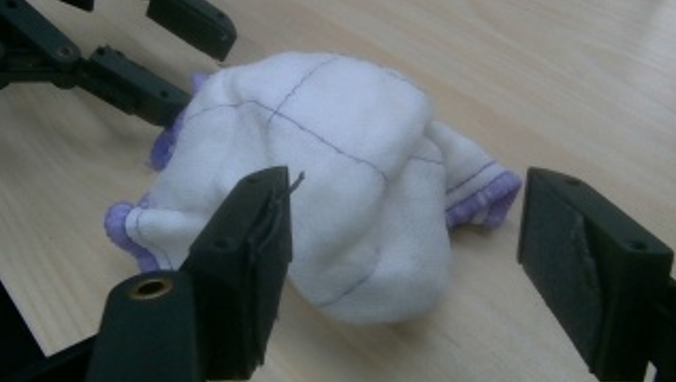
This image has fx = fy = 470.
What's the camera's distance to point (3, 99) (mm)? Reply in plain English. Depth: 243 millimeters.
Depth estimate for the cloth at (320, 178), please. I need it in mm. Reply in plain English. Approximately 121 millimeters.
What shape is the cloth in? The cloth is bunched up into a rounded, irregular mound.
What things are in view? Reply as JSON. ["white cloth with purple edges", "black gripper jaws", "black mechanical parts", "light wooden surface"]
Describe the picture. A crumpled white cloth with purple edges lies on a light wooden surface, with black gripper jaws in front and other black mechanical parts at the upper left.
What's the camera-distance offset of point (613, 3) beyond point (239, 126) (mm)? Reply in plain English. About 103 millimeters.
